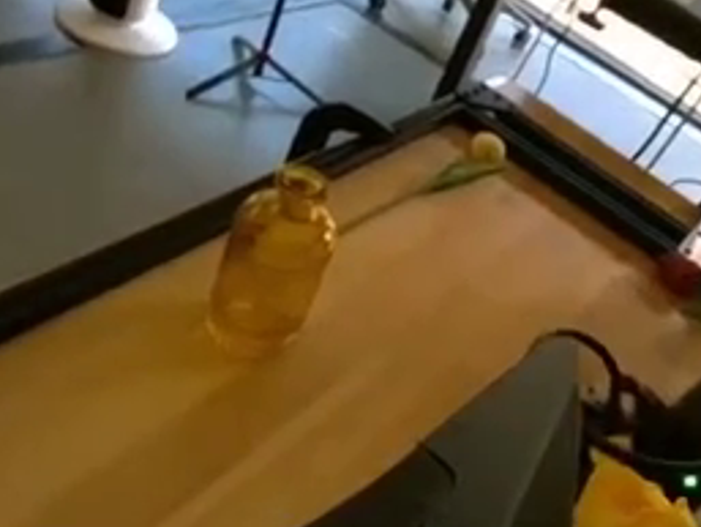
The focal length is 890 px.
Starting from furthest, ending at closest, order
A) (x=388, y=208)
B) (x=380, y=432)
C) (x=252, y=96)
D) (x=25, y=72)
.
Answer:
1. (x=252, y=96)
2. (x=25, y=72)
3. (x=388, y=208)
4. (x=380, y=432)

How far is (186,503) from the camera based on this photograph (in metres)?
0.520

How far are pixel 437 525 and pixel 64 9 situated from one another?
2.494m

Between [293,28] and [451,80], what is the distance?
1.734 ft

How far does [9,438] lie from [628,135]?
8.610 feet

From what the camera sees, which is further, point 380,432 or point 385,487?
point 380,432

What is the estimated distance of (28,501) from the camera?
499mm

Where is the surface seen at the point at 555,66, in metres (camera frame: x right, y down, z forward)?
(0.725, -0.702, 3.064)

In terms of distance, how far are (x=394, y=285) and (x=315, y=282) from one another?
13.9 cm

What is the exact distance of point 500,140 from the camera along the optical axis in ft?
2.969

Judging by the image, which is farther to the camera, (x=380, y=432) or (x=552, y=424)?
(x=380, y=432)

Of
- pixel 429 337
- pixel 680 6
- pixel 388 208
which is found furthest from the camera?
pixel 680 6

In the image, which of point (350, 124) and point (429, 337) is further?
point (350, 124)

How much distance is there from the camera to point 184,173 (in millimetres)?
2079

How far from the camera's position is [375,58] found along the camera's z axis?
110.40 inches

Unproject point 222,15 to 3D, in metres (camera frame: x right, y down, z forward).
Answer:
(-0.352, -0.717, 2.673)

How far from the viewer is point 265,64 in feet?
8.241

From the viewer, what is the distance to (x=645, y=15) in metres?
1.145

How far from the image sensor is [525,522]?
0.072m

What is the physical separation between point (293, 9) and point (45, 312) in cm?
242.8

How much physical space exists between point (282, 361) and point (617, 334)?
309 millimetres

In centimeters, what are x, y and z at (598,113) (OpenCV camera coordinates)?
(83.6, -51.0, 289.1)

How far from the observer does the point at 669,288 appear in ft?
2.746
